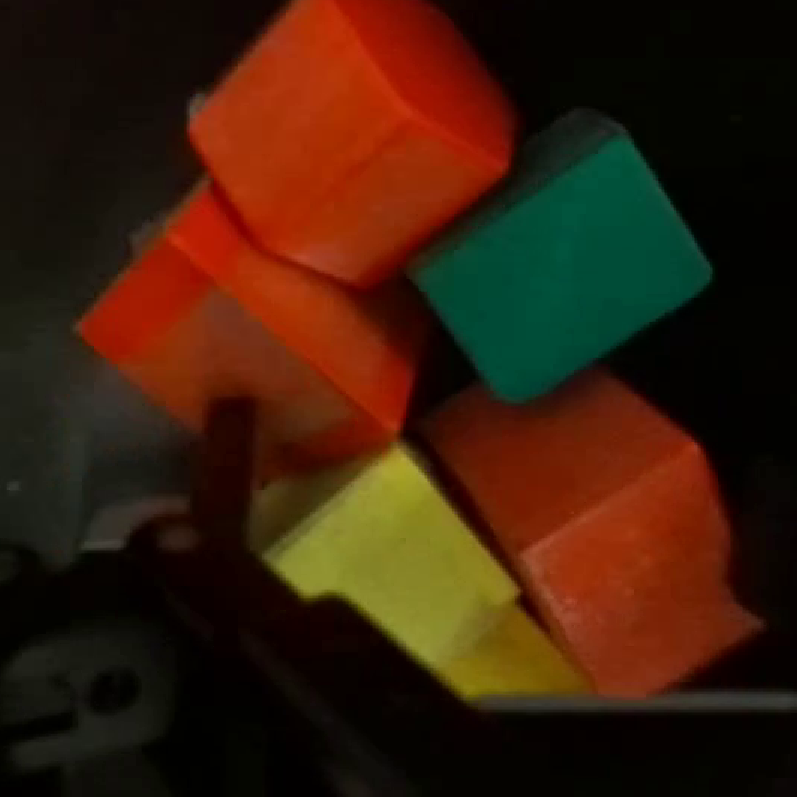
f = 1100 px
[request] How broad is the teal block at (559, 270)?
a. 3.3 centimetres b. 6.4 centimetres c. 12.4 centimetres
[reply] a
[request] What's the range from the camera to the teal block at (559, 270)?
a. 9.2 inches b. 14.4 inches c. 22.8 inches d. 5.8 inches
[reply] d
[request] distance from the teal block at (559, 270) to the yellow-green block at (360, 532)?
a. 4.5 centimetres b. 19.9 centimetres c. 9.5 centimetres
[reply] a
